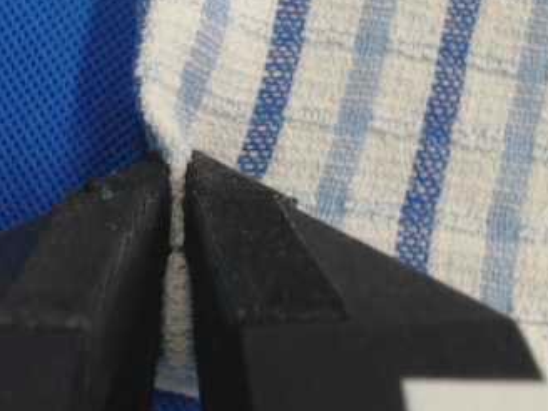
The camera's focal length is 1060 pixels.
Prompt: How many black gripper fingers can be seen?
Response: Two

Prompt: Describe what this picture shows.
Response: A black gripper is pinching the edge of a cream cloth with blue stripes, over a blue textured surface.

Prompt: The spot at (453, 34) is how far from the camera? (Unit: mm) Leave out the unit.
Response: 172

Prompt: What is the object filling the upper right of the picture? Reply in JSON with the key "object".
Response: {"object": "striped woven cloth"}

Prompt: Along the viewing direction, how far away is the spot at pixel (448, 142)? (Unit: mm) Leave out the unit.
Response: 170

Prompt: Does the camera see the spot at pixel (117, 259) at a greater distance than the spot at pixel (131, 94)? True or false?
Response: False

